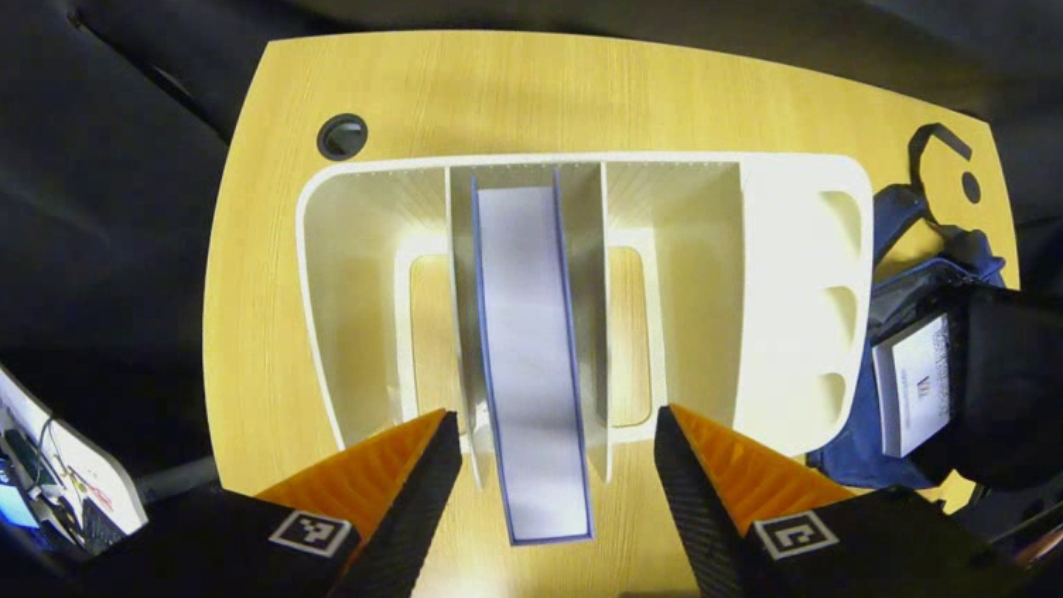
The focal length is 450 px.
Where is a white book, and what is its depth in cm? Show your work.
Position in the image: (522, 265)
Edge pixels: (485, 366), (574, 358)
Apparent size = √((574 − 485)² + (366 − 358)²) = 89 px
Actual size ≈ 3.1 cm
Distance from the camera = focal length × actual size / apparent size = 450 × 3.1 / 89 = 15.7 cm
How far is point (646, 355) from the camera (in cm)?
38.2
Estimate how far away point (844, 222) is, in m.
0.240
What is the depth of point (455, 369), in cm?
35.6
